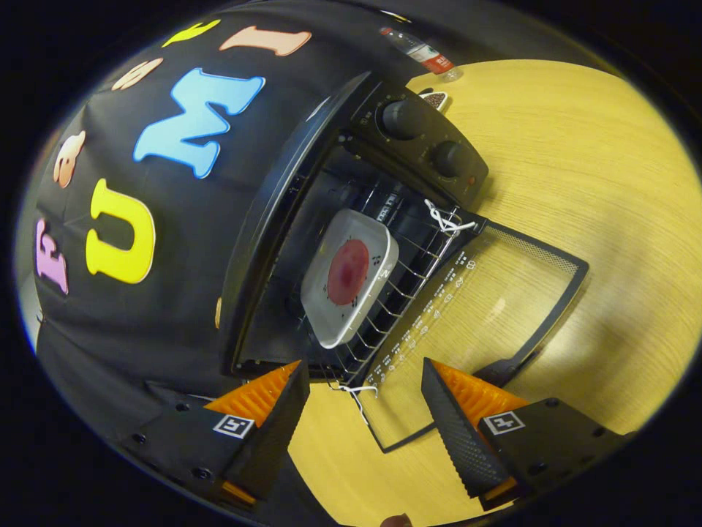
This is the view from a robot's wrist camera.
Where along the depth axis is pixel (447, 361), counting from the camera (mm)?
about 208 mm

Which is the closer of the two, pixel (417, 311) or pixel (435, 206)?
pixel (435, 206)

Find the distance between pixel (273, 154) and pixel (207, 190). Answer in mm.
about 208 mm

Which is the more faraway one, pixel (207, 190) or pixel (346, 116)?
pixel (207, 190)

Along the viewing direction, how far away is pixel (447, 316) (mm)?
about 230 mm

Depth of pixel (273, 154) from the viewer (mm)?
about 552 mm

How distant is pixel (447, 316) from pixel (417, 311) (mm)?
about 39 mm

